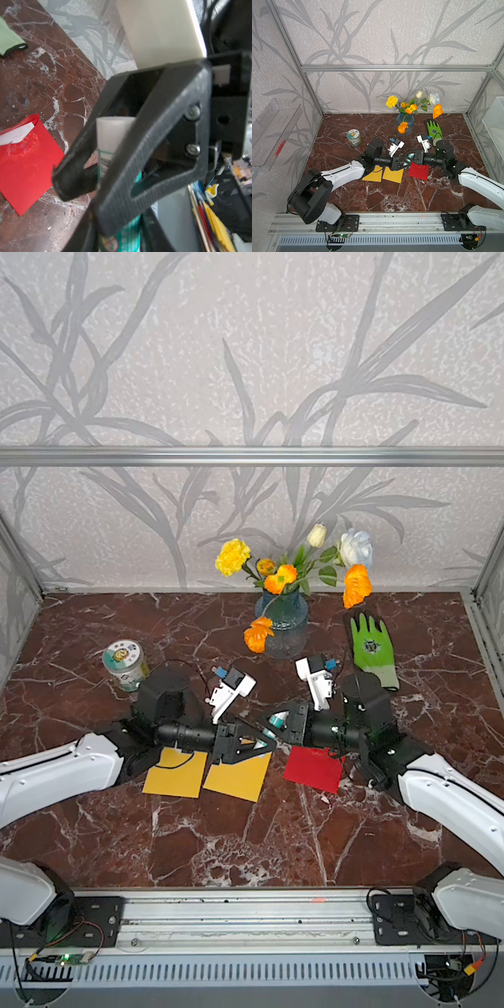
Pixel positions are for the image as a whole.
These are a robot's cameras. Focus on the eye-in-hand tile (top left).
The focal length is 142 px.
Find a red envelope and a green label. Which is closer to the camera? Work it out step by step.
Red envelope: at (17, 166), depth ~ 21.4 cm
Green label: at (132, 234), depth ~ 7.1 cm
Comparison: 7.1 < 21.4
Closer to the camera: green label
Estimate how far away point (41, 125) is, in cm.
27.3
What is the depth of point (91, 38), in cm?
57.6
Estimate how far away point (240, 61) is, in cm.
7.6
